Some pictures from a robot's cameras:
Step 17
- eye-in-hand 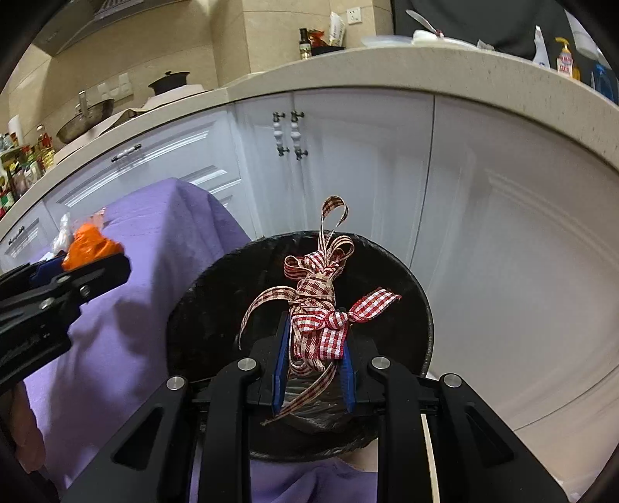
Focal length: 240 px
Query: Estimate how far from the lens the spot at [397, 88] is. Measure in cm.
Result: 24.2
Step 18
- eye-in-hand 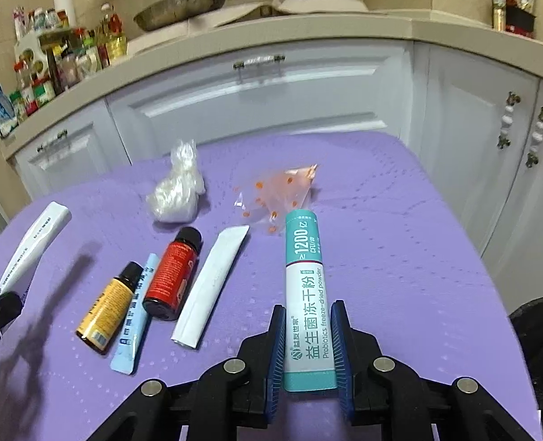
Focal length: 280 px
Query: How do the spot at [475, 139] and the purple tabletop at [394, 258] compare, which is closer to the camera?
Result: purple tabletop at [394, 258]
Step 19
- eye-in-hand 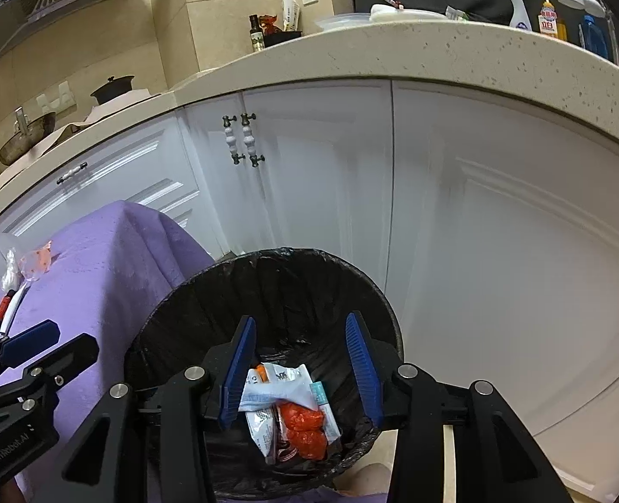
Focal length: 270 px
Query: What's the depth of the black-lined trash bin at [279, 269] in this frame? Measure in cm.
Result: 32.8
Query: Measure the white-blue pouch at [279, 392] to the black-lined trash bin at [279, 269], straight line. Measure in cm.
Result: 15.1
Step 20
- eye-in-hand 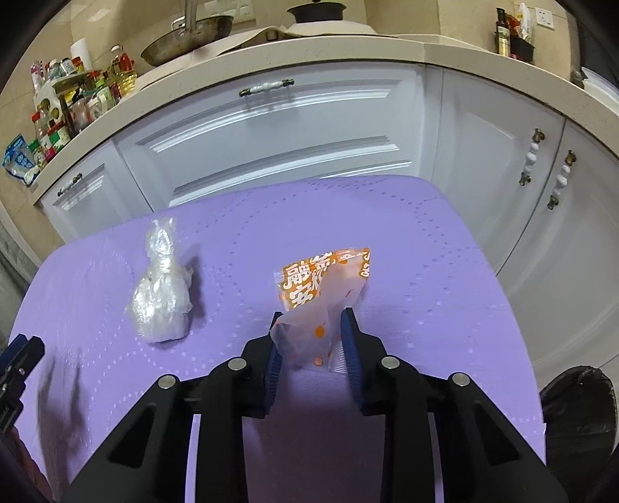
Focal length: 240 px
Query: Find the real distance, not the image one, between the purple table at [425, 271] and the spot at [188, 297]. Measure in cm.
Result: 15.4
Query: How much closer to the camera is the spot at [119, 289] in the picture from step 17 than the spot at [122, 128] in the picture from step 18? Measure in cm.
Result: 46.0
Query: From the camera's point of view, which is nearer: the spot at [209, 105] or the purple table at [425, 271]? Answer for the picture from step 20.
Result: purple table at [425, 271]
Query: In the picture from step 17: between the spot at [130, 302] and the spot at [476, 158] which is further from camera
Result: spot at [476, 158]
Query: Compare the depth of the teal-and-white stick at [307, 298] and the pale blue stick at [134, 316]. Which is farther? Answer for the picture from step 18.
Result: pale blue stick
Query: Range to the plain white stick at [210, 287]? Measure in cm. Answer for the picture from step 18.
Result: 16.4
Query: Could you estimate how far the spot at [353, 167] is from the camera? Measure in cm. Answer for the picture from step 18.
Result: 25.9
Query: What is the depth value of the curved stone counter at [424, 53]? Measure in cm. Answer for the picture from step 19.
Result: 17.2
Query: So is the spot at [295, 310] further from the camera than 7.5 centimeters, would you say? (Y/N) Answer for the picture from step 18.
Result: Y
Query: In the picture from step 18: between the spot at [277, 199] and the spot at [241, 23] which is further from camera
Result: spot at [241, 23]
